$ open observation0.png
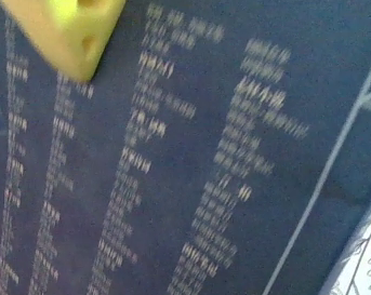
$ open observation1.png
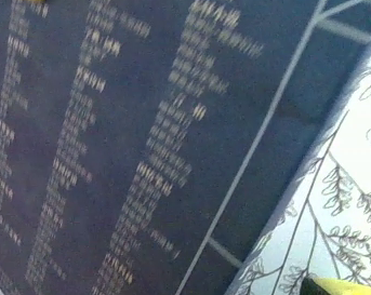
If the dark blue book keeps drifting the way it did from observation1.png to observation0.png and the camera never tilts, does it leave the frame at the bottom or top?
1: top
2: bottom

2

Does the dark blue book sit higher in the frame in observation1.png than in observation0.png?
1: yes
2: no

1

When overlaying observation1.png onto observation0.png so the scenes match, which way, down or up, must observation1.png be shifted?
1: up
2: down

2

